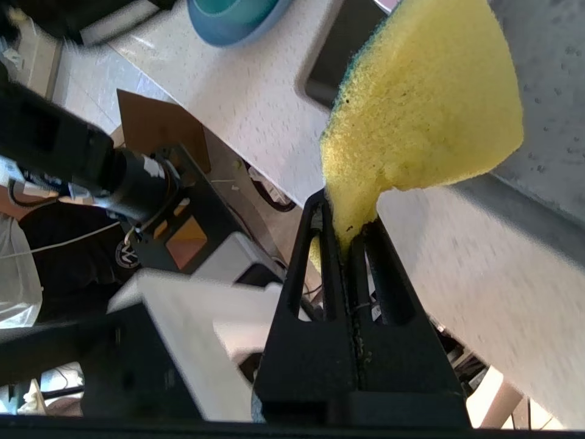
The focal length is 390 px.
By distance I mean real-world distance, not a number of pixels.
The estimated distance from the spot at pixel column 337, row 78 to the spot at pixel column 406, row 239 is 0.221 meters.
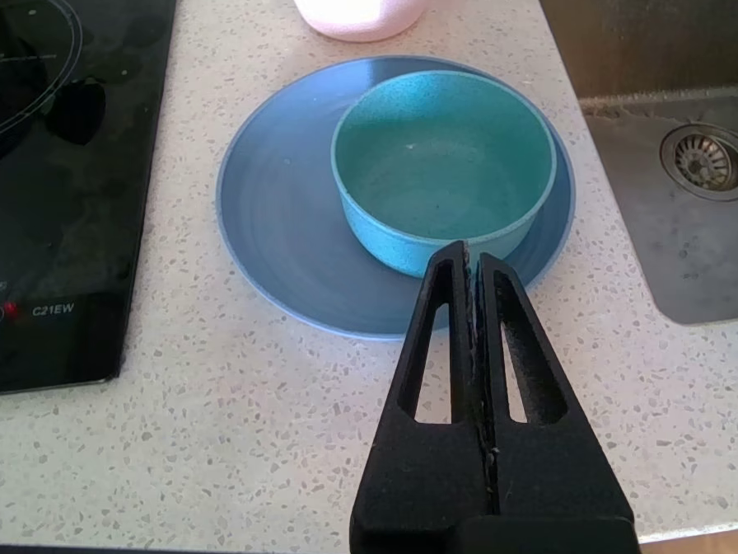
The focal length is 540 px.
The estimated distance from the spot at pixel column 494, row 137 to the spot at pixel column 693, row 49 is 0.495 meters.
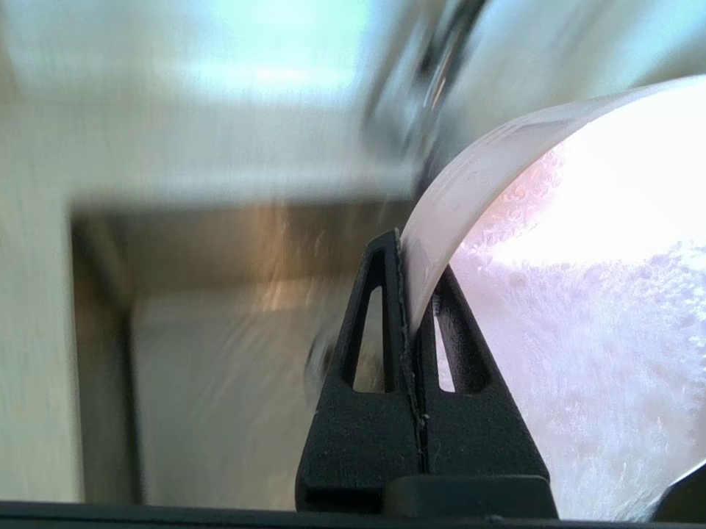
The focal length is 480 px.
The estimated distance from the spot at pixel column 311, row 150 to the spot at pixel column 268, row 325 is 0.233 meters.
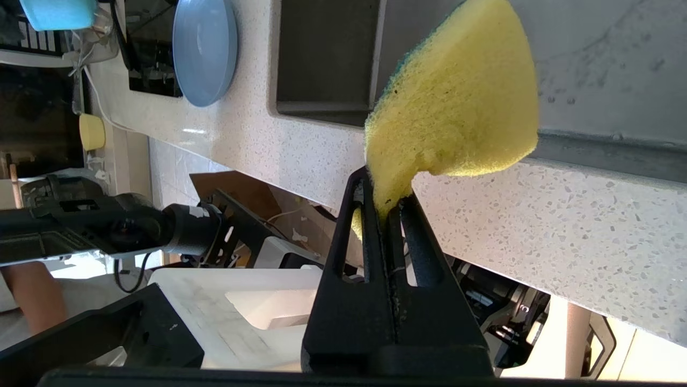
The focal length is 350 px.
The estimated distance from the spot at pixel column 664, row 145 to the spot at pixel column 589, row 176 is 0.204 meters.
